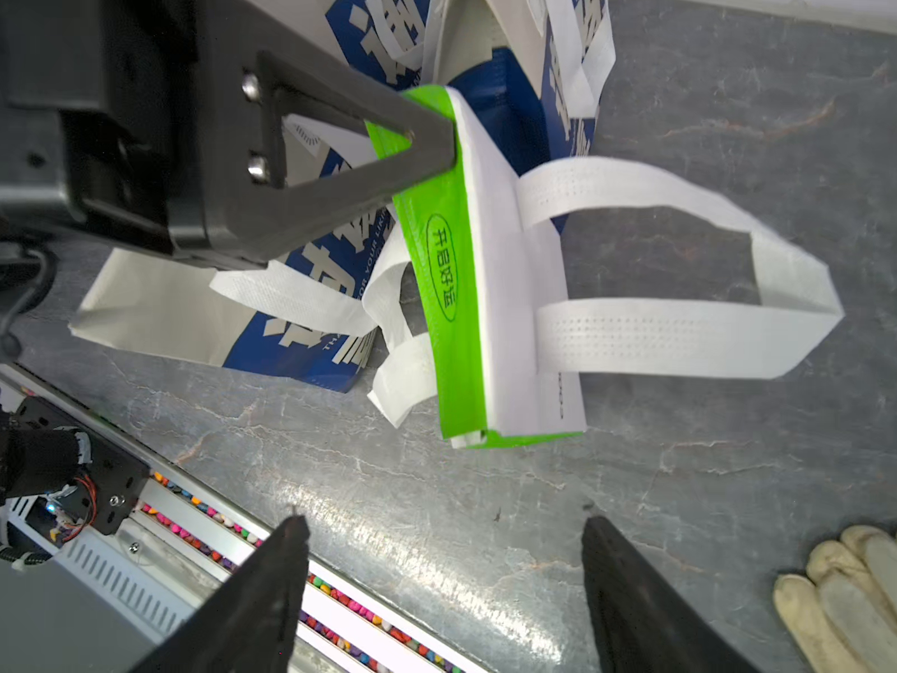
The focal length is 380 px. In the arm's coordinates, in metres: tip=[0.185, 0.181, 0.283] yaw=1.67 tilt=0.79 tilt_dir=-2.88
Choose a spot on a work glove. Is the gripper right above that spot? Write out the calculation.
Work glove: at (882, 608)
Spot straight below the gripper: (491, 480)
Offset right in the picture: about 0.284 m
Offset up in the picture: about -0.078 m
Picture right, in the arm's axes = (cos(yaw), sin(yaw)) = (cos(1.67), sin(1.67)) = (-0.099, 0.995)
Picture up, in the arm's axes = (-sin(yaw), cos(yaw)) = (-0.995, -0.099)
Move = offset right * picture right + offset up * picture up = 0.284 * (-0.099, 0.995) + (-0.078) * (-0.995, -0.099) = (0.049, 0.290) m
Goal = tip + move = (0.185, 0.181) + (0.049, 0.290) = (0.234, 0.471) m
Distance to move = sqrt(0.049^2 + 0.290^2) = 0.294 m
Lined up (within 0.02 m)? 0.294 >= 0.02, so no
